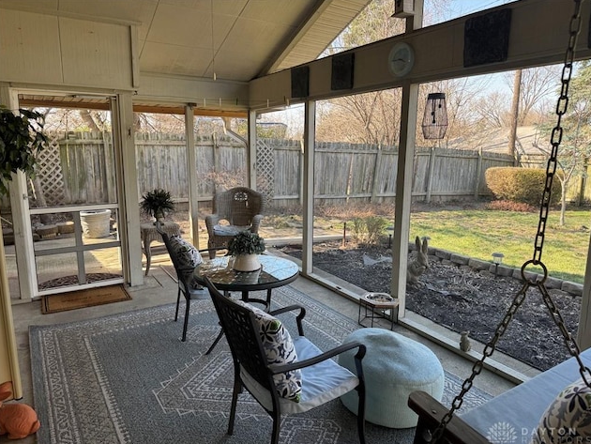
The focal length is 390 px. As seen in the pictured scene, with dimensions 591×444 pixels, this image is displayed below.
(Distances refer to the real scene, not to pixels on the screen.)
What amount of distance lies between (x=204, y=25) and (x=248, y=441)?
150 inches

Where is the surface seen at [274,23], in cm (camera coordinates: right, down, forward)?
(-22, -210, 417)

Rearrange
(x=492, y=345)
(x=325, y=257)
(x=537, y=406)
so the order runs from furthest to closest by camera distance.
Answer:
(x=325, y=257), (x=537, y=406), (x=492, y=345)

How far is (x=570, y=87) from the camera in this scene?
92.9 inches

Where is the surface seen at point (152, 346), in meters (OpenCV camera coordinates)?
(-1.10, 0.96, 3.01)

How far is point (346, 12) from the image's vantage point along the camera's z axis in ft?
12.7

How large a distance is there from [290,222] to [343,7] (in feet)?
9.92

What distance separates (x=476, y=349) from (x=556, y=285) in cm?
73

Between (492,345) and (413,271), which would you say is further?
(413,271)

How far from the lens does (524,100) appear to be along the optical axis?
2.61 m

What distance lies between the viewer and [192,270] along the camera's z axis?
3.07m

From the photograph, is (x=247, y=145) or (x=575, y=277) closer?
(x=575, y=277)

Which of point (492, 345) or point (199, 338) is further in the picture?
point (199, 338)

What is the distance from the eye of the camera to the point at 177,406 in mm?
2314

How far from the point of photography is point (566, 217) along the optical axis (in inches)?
96.9

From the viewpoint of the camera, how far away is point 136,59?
12.9 feet

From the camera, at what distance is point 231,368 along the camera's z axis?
2711 mm

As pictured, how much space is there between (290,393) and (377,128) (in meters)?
2.99

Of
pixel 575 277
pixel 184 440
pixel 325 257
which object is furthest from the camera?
pixel 325 257

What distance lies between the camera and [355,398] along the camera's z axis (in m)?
2.20

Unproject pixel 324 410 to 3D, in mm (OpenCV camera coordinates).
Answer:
(168, 1107, 2294)

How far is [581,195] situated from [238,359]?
2181 mm

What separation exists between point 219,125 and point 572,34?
5.35 metres
